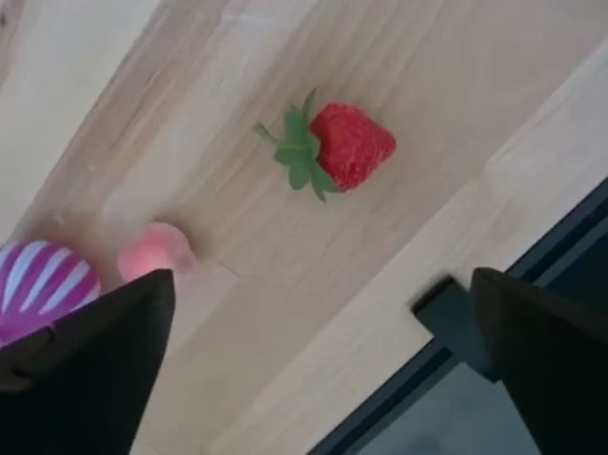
Query: Which edge of the image, left or right, is the gripper closer to than the purple striped ball is?
Result: right
Query: Which side of centre, right or left, is the only one the purple striped ball is present in?
Result: left
